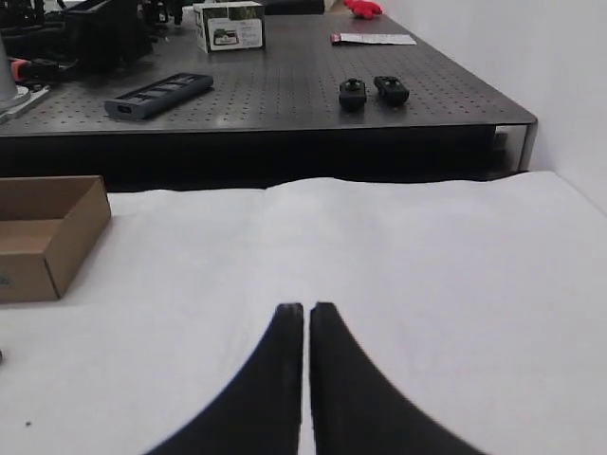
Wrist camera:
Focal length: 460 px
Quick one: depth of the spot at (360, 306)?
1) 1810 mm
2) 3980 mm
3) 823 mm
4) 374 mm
4

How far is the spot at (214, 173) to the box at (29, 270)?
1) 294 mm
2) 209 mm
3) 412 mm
1

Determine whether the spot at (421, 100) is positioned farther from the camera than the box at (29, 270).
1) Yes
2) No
1

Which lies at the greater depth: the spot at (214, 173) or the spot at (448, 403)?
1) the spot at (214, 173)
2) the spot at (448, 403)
1

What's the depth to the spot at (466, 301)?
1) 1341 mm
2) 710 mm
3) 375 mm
3

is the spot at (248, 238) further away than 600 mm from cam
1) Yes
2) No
2

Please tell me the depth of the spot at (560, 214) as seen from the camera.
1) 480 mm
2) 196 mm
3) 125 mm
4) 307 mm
1

